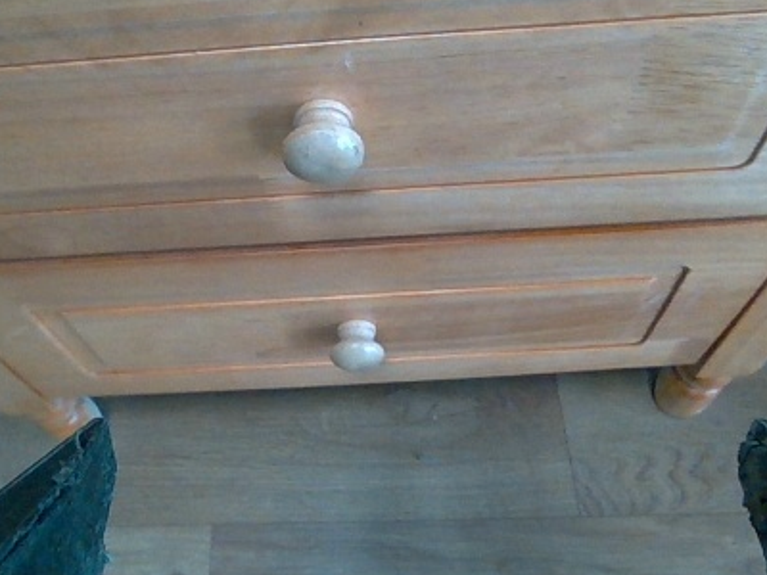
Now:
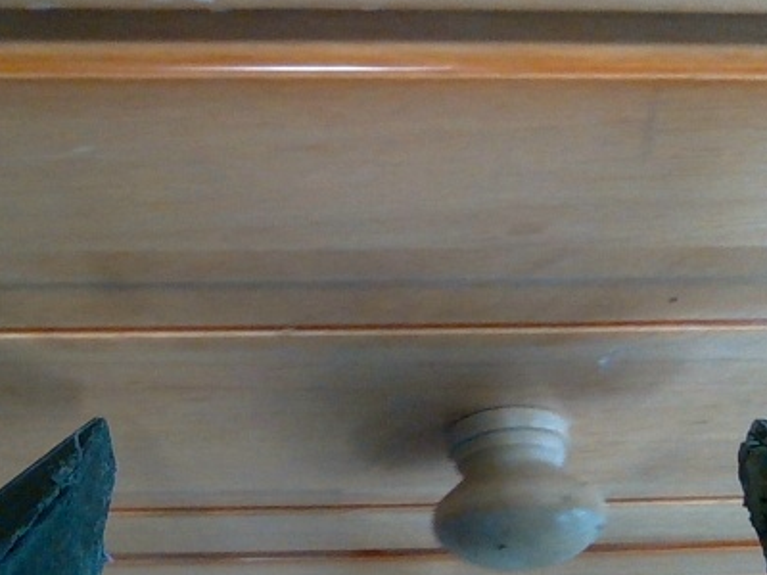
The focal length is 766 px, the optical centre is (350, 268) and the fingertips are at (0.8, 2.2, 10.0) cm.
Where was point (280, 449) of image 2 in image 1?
[217, 138]
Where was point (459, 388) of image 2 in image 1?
[286, 86]
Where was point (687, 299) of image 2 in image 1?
[367, 23]
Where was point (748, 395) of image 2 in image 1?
[433, 86]
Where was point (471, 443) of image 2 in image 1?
[300, 118]
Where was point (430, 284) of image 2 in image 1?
[249, 19]
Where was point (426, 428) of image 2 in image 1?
[281, 118]
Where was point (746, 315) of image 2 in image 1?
[400, 30]
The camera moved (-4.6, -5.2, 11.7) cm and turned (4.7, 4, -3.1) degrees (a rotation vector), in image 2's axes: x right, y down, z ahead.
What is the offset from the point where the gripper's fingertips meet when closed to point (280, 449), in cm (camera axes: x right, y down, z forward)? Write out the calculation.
In image 1: (217, 138)
Lens distortion: small
With the camera's turn undone = (217, 138) rotated by (-4.7, -4, 3.1) degrees = (169, 192)
Parallax in y = 192 - 449 = -257 px
Pixels from centre = 192 - 268 = -76 px
Depth = (focal length * move down - pixels from centre * move ahead) / parallax = (766 * (-5.2) - (-76) * 11.7) / (-257) = (-3983.2 - (-889.2)) / (-257) = -3094 / (-257) = 12.0 cm
Right of the camera = (x - centre x) * depth / focal length = (280 - 350) * 12.0 / 766 = -1.1 cm
Down from the camera = (y - centre y) * depth / focal length = (449 - 268) * 12.0 / 766 = 2.8 cm
Offset = (right, down, depth) - fingertips = (-1.1, 2.8, 12.0) - (0.8, 2.2, 10.0) = (-1.9, 0.6, 2.0) cm
Would the fingertips close on that exact spot? maybe
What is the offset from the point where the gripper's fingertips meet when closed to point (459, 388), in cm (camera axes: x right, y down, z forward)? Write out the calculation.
In image 1: (286, 86)
Lens distortion: small
With the camera's turn undone = (286, 86) rotated by (-4.7, -4, 3.1) degrees = (241, 146)
Parallax in y = 146 - 388 = -242 px
Pixels from centre = 146 - 268 = -122 px
Depth = (focal length * move down - pixels from centre * move ahead) / parallax = (766 * (-5.2) - (-122) * 11.7) / (-242) = (-3983.2 - (-1427.4)) / (-242) = -2555.8 / (-242) = 10.6 cm
Right of the camera = (x - centre x) * depth / focal length = (459 - 350) * 10.6 / 766 = 1.5 cm
Down from the camera = (y - centre y) * depth / focal length = (388 - 268) * 10.6 / 766 = 1.7 cm
Offset = (right, down, depth) - fingertips = (1.5, 1.7, 10.6) - (0.8, 2.2, 10.0) = (0.7, -0.5, 0.6) cm
Would the fingertips close on that exact spot? maybe
